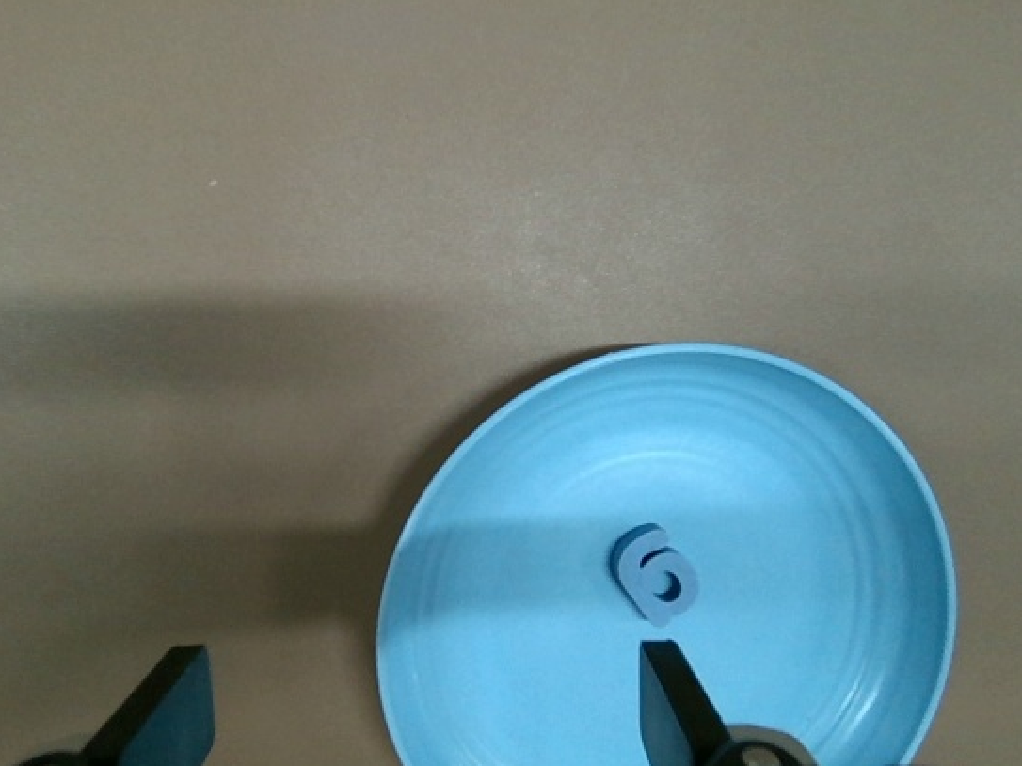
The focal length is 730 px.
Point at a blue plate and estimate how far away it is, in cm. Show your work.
Position in the image: (815, 633)
Edges: (378, 634), (945, 534)
Apparent size = sqrt((945 - 378)**2 + (634 - 534)**2) = 576 px
Real size ~ 19.1 cm
Depth = focal length * real size / apparent size = 730 * 19.1 / 576 = 24.2 cm
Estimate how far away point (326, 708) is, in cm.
25.6
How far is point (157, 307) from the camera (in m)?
0.23
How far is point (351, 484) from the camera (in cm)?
24.8
